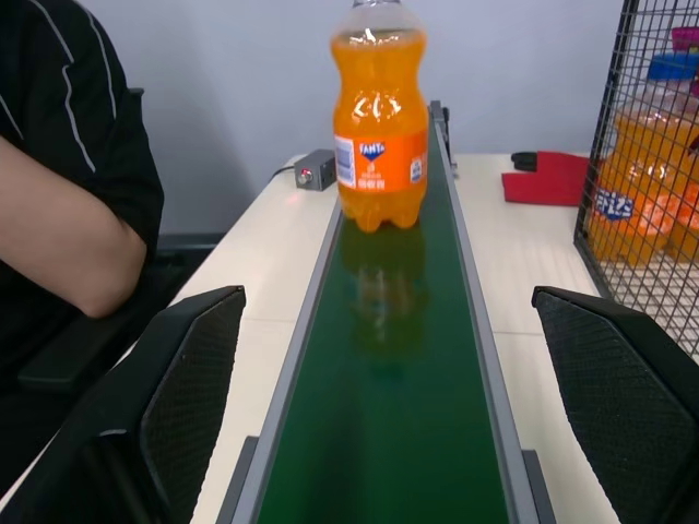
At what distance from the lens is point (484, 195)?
20.00 inches

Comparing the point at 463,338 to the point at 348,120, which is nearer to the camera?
the point at 463,338

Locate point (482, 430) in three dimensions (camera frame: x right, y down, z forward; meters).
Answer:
(0.049, 0.062, 0.158)

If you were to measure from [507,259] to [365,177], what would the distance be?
182 mm

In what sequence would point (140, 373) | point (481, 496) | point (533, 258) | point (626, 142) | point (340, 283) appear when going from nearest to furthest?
point (140, 373), point (481, 496), point (340, 283), point (626, 142), point (533, 258)

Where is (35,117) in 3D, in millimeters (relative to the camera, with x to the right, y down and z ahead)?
(-323, -150, 439)

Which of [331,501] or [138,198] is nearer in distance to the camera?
[331,501]

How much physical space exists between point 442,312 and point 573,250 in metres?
0.24

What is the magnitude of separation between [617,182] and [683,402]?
0.33 m

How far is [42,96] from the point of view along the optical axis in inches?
17.41

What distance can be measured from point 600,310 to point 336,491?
10.4 centimetres

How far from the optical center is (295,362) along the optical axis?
19.3 cm

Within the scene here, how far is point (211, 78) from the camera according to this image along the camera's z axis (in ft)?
2.67

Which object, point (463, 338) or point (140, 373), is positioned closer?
point (140, 373)

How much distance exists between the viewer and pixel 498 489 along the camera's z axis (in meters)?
0.14

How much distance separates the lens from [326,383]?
0.18m

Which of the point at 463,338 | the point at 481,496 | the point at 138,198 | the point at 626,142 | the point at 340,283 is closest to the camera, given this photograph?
the point at 481,496

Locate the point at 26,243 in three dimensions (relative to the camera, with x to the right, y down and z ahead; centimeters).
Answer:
(-30.0, -1.8, 39.8)

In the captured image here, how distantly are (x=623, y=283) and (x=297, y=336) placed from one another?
0.917 ft

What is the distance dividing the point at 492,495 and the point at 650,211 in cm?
28.6

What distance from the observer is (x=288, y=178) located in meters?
0.63

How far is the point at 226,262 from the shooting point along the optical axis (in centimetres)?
45.5

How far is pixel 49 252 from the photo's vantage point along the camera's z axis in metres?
0.41
